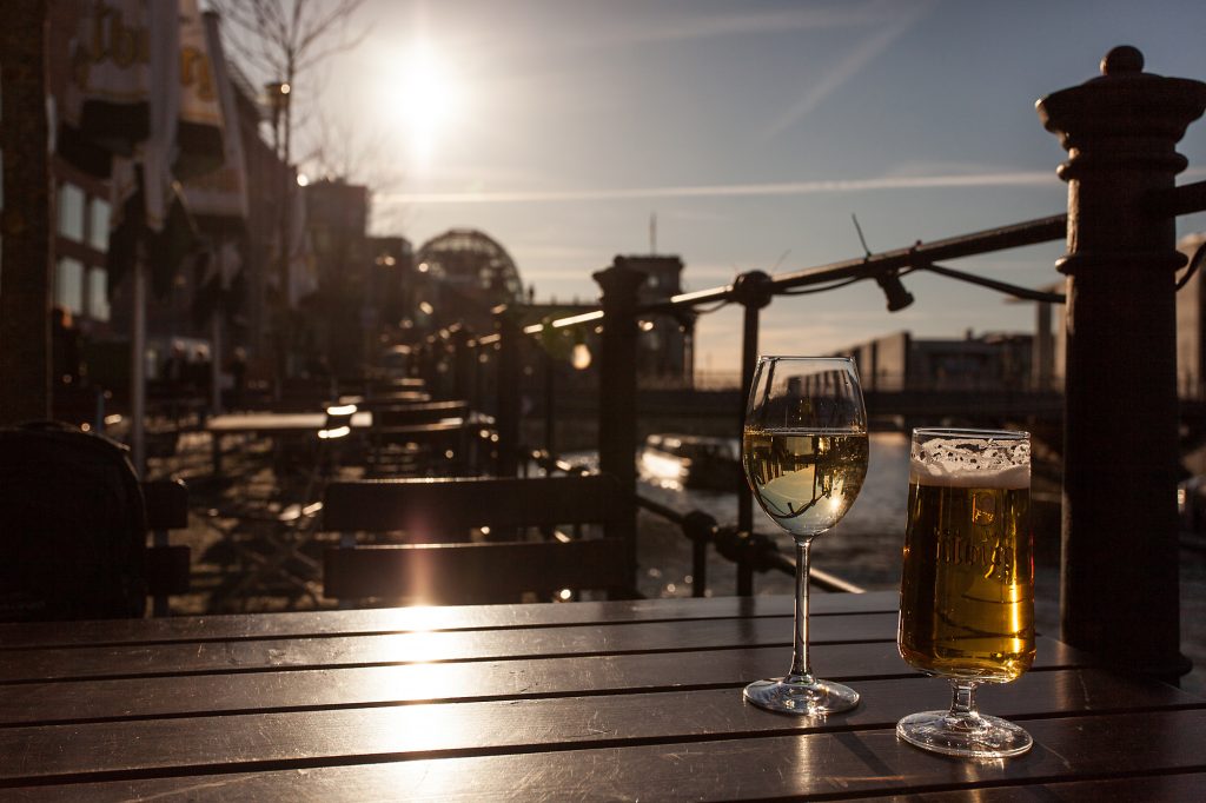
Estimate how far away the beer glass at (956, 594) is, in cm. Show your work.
Opposite edges: (970, 429), (964, 757)
True span: about 29.7 cm
Span in the image = sqrt((970 - 964)^2 + (757 - 429)^2) = 328 px
Focal length: about 1010 px
Depth = focal length * true span / span in the image = 1010 * 29.7 / 328 = 91.5 cm
